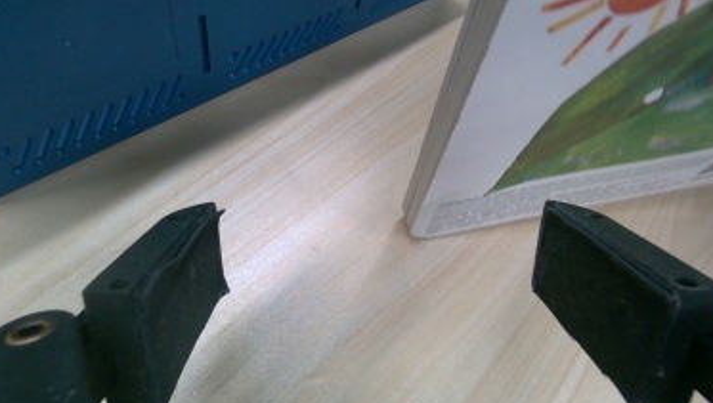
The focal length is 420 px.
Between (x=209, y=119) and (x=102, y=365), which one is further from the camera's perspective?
(x=209, y=119)

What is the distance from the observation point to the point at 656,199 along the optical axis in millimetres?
206

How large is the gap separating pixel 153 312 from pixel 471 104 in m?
0.093

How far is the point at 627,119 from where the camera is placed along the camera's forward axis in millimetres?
143

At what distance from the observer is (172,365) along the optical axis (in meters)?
0.070

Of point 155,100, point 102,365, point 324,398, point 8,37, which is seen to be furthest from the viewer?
point 155,100

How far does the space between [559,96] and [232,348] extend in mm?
124

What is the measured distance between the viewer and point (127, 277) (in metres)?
0.063

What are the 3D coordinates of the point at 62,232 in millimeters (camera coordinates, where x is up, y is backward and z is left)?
(-10, -131, 97)

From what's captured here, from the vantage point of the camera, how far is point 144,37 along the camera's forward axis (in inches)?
4.96

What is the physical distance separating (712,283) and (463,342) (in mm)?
91

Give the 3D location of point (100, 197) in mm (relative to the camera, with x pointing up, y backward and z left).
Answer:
(1, -140, 89)

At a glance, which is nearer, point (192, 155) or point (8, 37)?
point (8, 37)

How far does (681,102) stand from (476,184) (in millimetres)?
73

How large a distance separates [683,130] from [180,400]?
196 millimetres

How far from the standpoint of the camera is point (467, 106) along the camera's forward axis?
0.115 metres

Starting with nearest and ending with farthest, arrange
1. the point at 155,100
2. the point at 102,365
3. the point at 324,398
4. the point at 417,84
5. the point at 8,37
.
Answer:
the point at 102,365 → the point at 8,37 → the point at 324,398 → the point at 155,100 → the point at 417,84

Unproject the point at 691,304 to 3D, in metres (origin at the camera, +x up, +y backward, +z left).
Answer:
(-0.015, -0.063, -0.050)

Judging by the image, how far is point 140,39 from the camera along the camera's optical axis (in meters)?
0.126

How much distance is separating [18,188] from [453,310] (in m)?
0.156

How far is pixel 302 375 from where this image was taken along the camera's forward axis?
0.129 metres

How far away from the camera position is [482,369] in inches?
5.65

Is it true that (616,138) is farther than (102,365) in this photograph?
Yes
